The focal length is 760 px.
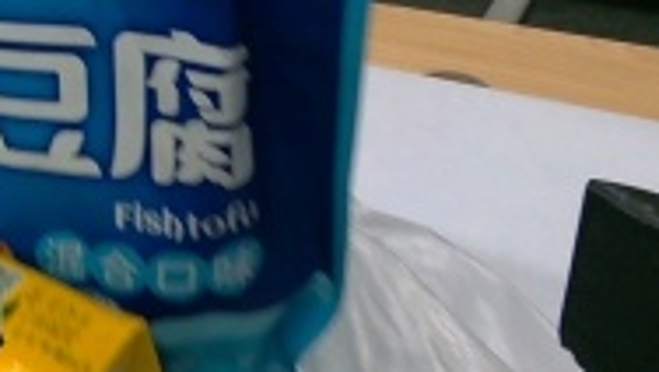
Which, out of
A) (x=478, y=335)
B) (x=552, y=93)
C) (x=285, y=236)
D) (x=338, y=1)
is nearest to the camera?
(x=338, y=1)

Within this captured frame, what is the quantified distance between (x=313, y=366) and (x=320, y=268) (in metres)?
0.090

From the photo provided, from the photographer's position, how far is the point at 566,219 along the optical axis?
34.1 cm

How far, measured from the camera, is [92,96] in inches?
6.46

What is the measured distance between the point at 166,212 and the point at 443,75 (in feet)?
0.945

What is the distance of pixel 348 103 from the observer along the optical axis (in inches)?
6.51

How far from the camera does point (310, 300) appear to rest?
0.683ft

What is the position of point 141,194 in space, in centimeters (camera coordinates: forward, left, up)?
(17.5, 4.4, -0.2)

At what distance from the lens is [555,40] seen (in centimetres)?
46.7

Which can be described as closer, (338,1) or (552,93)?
(338,1)

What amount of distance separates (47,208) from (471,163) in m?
0.229

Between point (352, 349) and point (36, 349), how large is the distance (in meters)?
0.146

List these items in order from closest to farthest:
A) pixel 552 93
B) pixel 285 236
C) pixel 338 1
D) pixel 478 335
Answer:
pixel 338 1, pixel 285 236, pixel 478 335, pixel 552 93

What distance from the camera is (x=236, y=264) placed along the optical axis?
0.186 m

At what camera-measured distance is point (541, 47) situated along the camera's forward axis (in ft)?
1.509

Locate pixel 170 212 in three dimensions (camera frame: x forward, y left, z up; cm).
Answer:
(17.6, 3.8, -0.6)

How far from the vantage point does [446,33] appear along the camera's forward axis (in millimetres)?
471

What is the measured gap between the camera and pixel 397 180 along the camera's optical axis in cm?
35.7

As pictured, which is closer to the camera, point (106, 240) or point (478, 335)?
point (106, 240)

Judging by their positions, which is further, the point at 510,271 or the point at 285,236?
the point at 510,271

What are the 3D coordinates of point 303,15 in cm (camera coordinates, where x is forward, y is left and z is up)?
(15.4, 0.6, 3.4)

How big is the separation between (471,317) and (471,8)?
1452 millimetres

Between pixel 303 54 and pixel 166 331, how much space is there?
0.273ft
